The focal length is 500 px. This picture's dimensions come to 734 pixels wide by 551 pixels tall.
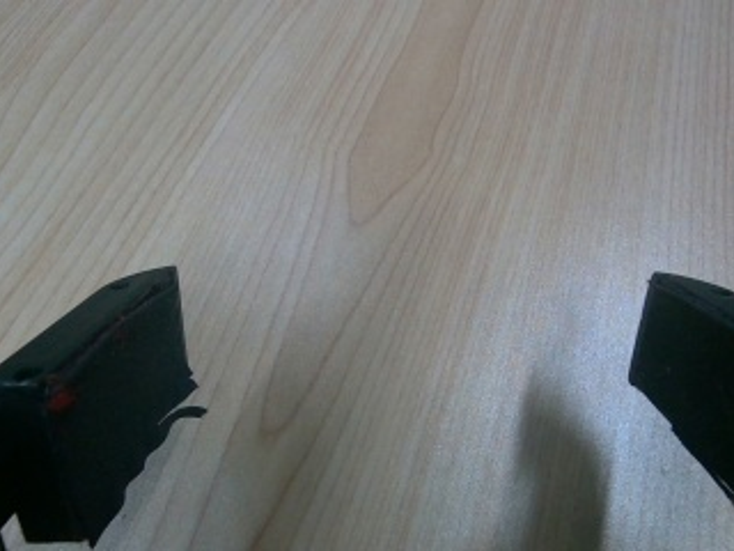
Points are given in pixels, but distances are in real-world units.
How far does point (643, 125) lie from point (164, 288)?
0.480ft

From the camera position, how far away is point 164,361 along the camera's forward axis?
0.08 meters

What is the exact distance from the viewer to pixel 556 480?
105 millimetres

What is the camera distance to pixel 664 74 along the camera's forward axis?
0.534 ft

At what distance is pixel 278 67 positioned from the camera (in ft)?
0.55

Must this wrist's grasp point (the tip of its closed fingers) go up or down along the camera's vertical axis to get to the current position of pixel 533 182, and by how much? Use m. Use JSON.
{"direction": "up", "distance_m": 0.034}

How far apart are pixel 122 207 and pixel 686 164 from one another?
0.16 metres

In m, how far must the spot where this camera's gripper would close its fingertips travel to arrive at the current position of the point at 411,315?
0.01

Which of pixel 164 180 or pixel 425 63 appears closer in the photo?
pixel 164 180

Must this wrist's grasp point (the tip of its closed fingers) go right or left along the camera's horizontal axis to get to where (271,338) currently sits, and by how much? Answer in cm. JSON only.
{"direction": "left", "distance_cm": 3.2}

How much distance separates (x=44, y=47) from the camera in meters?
0.18

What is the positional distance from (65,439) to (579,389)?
10.1 centimetres

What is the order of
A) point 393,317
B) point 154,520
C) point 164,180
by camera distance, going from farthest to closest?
point 164,180 → point 393,317 → point 154,520

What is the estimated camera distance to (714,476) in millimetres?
75

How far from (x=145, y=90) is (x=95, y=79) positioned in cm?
2.0

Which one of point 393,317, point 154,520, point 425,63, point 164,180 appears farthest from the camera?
point 425,63

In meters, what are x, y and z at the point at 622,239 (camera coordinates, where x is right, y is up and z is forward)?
(0.068, 0.009, 0.133)

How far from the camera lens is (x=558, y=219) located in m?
0.14

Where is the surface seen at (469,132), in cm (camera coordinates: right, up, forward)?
(3.1, 4.4, 15.2)

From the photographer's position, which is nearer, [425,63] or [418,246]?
[418,246]

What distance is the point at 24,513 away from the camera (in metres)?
0.06

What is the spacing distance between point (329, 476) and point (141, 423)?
46 mm

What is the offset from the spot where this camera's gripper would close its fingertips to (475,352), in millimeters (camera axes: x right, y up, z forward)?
(17, -11, 5)

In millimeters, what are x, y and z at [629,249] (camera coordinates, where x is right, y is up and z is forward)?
(69, 7, 131)

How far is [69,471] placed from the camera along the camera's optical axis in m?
0.06

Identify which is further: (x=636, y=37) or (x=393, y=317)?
(x=636, y=37)

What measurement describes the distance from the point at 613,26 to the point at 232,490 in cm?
18.9
